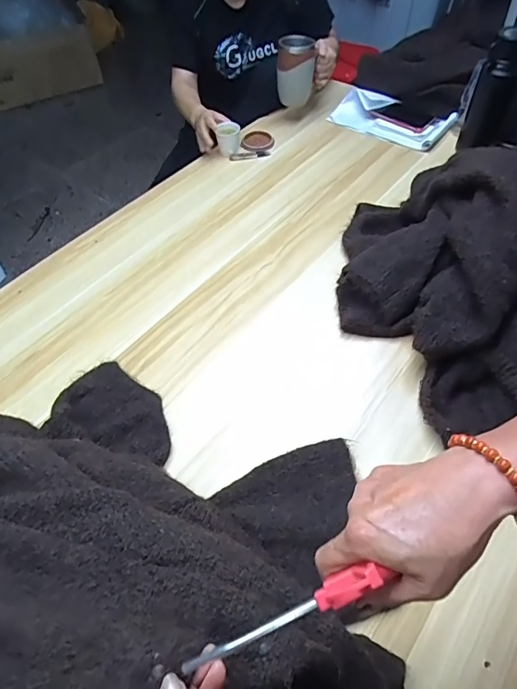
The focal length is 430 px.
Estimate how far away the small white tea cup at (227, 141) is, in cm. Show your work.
Opposite edges: (227, 120), (227, 157)
Real span: about 9.1 cm
Apparent span = 157 - 120 = 37 px
Distance = focal length * real span / apparent span = 430 * 9.1 / 37 = 105.8 cm
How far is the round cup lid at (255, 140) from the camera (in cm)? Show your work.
Opposite edges: (240, 141), (274, 141)
Real span: about 8.5 cm
Apparent span = 274 - 240 = 34 px
Distance = focal length * real span / apparent span = 430 * 8.5 / 34 = 107.5 cm
